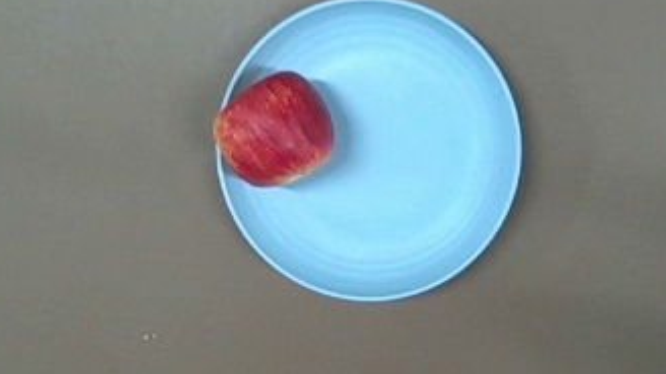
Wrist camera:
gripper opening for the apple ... 7.0 cm
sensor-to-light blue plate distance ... 53.2 cm
